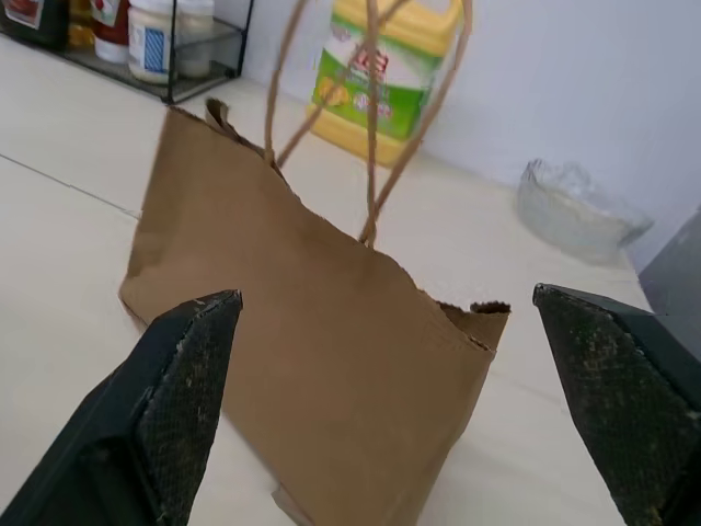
Please give distance of the point at (633,349) from the point at (599,400). (in inches) Reply in plain English.

My estimate is 0.6 inches.

Find the distance between the point at (164,133) and the camera. (in inches) Reply in plain English.

About 9.6 inches.

I want to know how far the point at (184,80) is from the camera. (in inches) Reply in plain English.

23.0 inches or so.

How far is the point at (103,22) from where the picture was taken (inches)? Reply in plain English.

The depth is 21.4 inches.

Would you say the point at (633,349) sits under 1 inch away from the camera?

No

Guess how far the point at (599,400) is from the lens. (in inches) Reply in plain English.

Around 3.1 inches.

Of the point at (207,167) and the point at (639,324), which lies nearer to the camera? Reply in plain English.

The point at (639,324), by the look of it.

